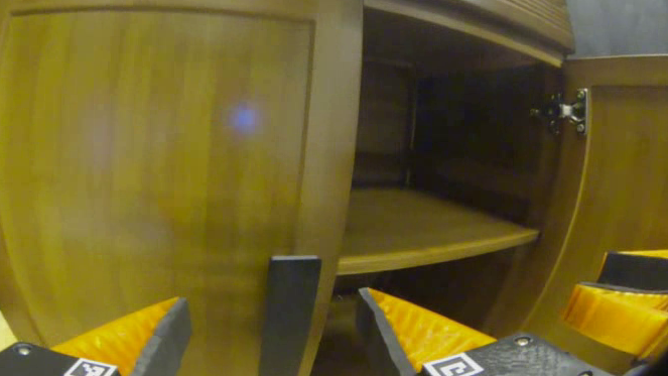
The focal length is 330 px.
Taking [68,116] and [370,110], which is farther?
[370,110]

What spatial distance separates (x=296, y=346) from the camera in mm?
233

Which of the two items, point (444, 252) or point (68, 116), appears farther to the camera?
point (444, 252)

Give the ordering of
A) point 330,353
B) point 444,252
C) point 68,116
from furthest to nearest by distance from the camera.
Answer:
point 330,353, point 444,252, point 68,116

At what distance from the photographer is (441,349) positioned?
0.10 m

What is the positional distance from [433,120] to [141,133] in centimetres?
52.0

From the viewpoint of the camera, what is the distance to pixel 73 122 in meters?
0.15

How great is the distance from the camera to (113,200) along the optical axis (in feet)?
0.58

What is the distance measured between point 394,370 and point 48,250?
0.786ft

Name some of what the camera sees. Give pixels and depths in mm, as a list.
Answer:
- dark upright handle (291, 322): 224 mm
- shelf (421, 231): 358 mm

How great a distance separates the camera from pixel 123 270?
0.627 feet

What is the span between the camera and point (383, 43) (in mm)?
372

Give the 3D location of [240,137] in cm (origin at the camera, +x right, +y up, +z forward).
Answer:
(-5.9, 3.6, 19.6)

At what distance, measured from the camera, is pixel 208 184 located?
7.72 inches

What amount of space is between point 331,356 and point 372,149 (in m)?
0.44

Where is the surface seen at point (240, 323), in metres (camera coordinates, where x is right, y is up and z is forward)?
(-0.069, -0.127, 0.234)

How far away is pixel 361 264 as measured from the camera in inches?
10.61

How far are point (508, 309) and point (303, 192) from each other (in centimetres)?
39.0
